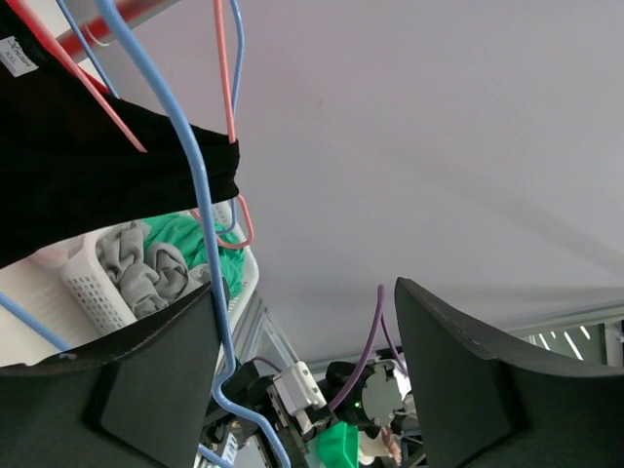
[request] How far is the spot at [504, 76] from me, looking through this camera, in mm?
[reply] roughly 657 mm
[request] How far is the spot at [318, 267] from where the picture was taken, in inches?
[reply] roughly 36.2 in
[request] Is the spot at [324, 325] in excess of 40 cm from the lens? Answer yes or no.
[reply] yes
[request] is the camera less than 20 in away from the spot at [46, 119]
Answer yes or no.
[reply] yes
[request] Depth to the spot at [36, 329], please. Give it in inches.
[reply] roughly 17.7 in
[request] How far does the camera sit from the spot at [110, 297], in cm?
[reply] roughly 44.0 cm
